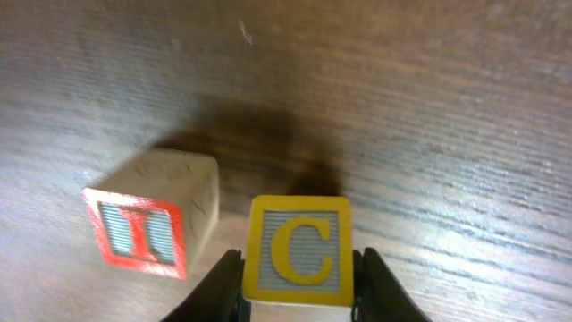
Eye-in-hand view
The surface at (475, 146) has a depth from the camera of 9.2 cm.
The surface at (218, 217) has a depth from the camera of 12.0 cm.
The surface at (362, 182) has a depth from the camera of 10.3 cm.
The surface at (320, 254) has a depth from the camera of 8.1 cm.
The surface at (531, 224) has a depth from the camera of 10.1 cm.
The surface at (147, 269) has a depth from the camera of 9.3 cm.
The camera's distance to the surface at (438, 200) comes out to 10.2 cm.
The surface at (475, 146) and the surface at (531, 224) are 3.9 cm apart.
